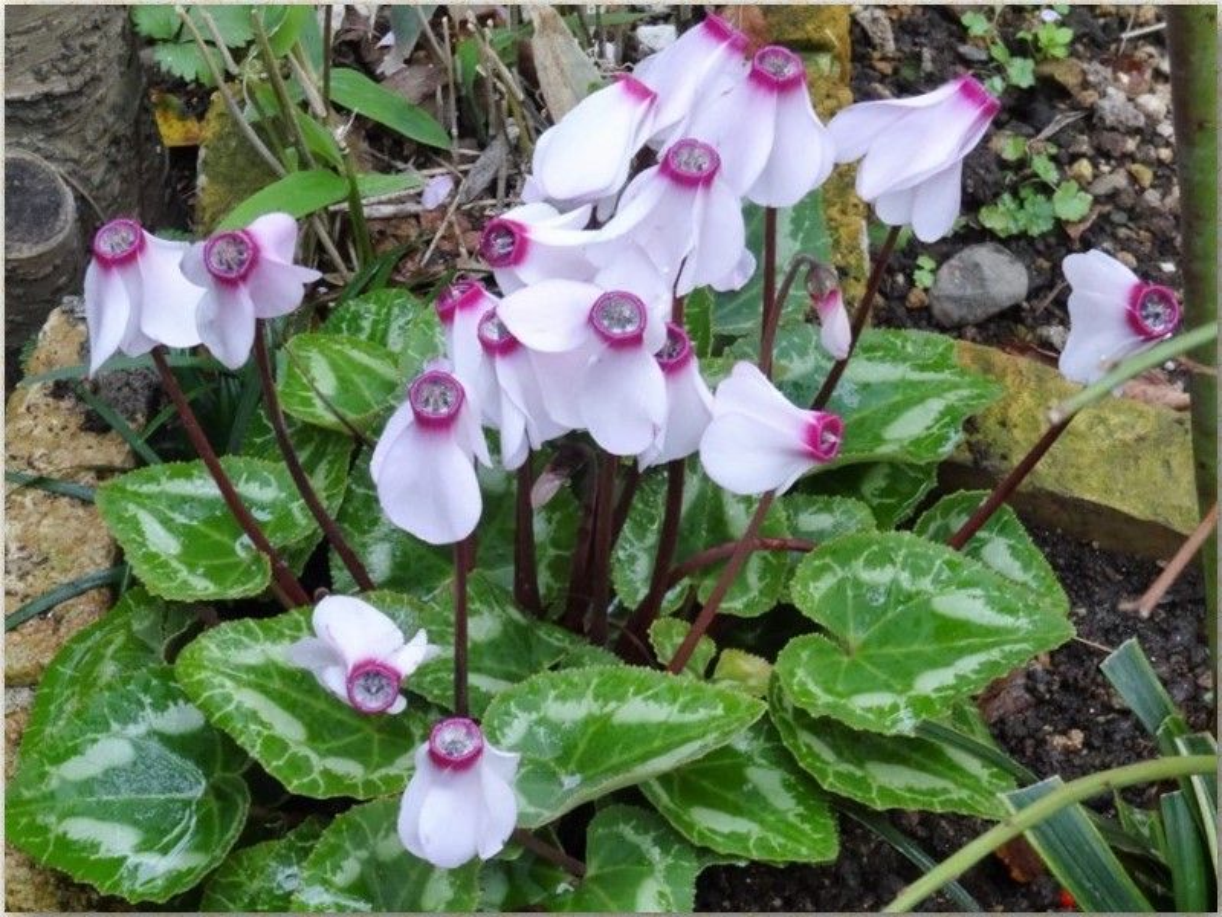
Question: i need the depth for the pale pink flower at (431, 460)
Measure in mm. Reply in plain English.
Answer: The pale pink flower at (431, 460) appears at a camera distance of 808mm.

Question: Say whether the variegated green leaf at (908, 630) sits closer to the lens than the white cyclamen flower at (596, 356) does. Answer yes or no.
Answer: No

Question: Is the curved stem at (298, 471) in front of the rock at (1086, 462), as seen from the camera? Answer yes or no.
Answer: Yes

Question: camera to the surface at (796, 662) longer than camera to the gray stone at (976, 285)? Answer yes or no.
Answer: No

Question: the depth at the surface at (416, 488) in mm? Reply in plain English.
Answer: In this image, the depth of the surface at (416, 488) is roughly 812mm.

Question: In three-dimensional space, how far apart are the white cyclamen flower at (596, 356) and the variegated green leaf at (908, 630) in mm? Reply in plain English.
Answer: A straight line from the white cyclamen flower at (596, 356) to the variegated green leaf at (908, 630) would be 225mm long.

